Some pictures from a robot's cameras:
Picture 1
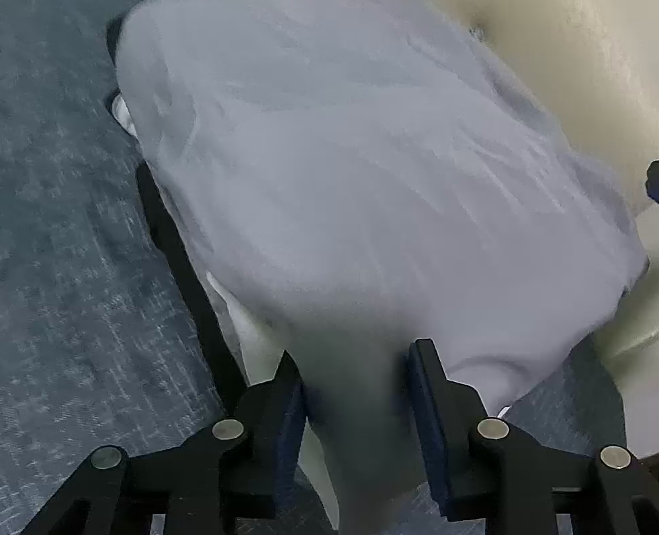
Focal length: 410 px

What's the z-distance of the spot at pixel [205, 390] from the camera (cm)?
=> 23.6
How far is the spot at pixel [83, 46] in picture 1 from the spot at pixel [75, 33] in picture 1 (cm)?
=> 3.0
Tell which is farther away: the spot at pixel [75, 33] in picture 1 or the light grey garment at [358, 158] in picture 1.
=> spot at pixel [75, 33] in picture 1
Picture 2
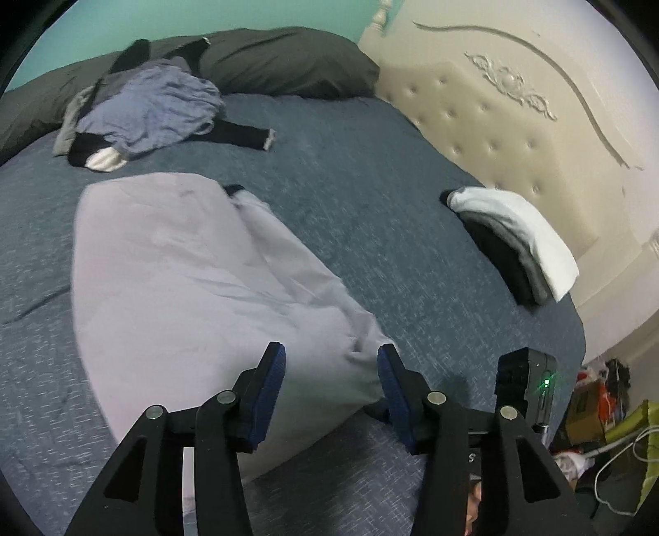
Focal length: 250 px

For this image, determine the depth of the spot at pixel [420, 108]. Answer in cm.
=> 76.0
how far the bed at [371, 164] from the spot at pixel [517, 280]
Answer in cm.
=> 42.4
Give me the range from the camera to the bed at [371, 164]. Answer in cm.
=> 56.3
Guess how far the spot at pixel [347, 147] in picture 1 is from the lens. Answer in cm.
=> 16.2
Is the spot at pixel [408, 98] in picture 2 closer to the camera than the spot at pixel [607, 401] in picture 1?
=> No.
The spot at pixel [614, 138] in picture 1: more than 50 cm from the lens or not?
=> No.
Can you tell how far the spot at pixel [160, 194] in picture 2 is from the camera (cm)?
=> 21.3
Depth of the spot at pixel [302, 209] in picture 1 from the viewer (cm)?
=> 14.8
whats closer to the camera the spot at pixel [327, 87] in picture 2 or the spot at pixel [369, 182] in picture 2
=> spot at pixel [369, 182] in picture 2
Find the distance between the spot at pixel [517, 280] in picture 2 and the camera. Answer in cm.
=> 42.5
